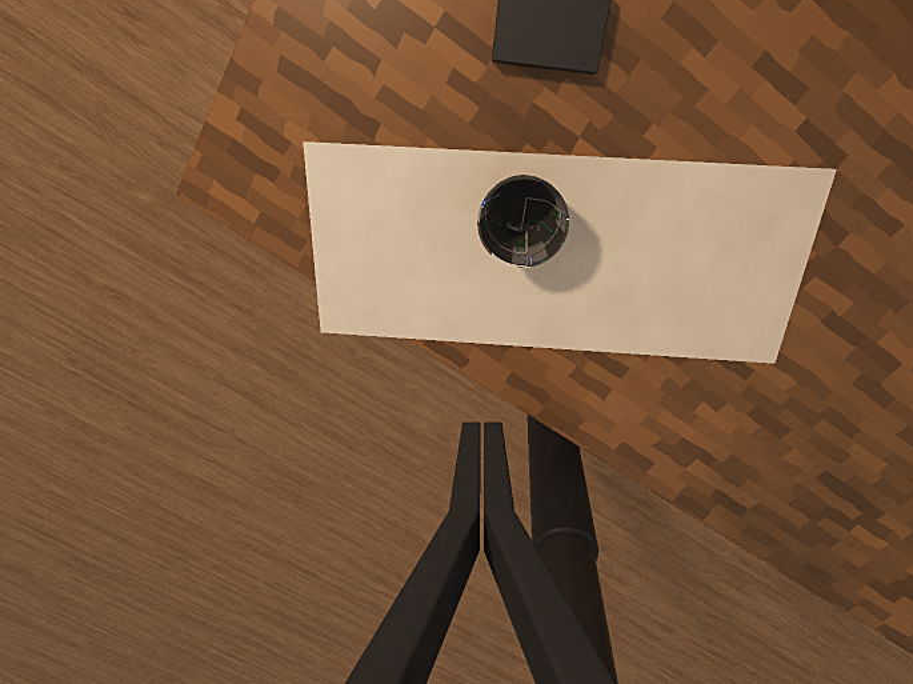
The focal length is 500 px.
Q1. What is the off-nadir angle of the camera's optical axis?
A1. ~26 degrees

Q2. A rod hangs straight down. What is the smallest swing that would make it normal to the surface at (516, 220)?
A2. ~0 degrees

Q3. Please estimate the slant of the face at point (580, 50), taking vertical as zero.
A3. ~90 degrees

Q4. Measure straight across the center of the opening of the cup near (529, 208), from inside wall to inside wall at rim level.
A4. ~0.075 m

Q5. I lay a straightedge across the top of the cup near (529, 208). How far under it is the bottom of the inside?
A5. ~0.084 m

